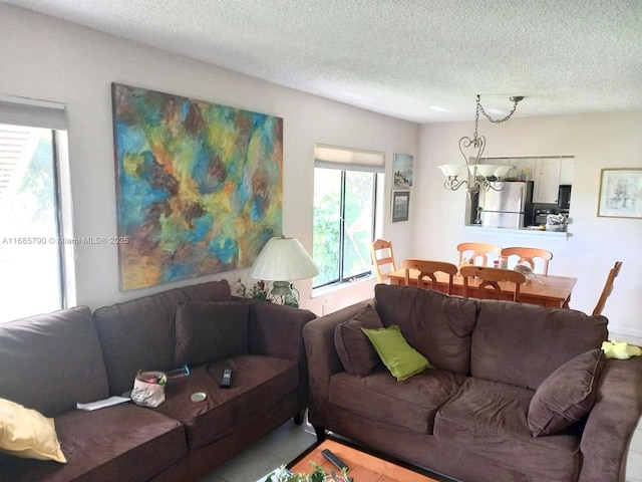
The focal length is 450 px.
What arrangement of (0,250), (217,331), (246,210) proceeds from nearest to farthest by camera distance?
(0,250) → (217,331) → (246,210)

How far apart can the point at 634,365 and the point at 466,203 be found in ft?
11.6

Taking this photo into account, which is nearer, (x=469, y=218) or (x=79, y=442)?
(x=79, y=442)

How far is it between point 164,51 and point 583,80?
9.81 feet

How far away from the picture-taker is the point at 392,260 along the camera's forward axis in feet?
15.8

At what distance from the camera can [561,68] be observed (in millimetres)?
2990

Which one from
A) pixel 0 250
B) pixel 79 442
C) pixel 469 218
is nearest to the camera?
pixel 79 442

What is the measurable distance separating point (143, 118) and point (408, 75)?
188cm

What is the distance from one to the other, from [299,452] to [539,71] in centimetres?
296

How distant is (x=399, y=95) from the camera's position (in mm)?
4055

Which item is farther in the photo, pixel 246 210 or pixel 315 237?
pixel 315 237

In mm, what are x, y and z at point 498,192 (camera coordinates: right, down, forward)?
(2172, -597, 5477)

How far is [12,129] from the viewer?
2.28 meters

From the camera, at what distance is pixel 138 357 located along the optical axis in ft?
8.30

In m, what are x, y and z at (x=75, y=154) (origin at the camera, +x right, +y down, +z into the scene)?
(-1.35, -0.48, 2.46)

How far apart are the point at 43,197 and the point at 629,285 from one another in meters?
5.42

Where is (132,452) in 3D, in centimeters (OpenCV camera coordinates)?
(-79, 89, 188)

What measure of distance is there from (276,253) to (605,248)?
3.81m

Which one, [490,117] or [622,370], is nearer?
[622,370]

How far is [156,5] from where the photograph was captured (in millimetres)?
2068

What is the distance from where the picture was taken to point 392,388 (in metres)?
2.50

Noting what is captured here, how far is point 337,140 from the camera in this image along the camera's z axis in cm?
450

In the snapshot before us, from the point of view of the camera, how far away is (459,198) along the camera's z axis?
18.9 feet
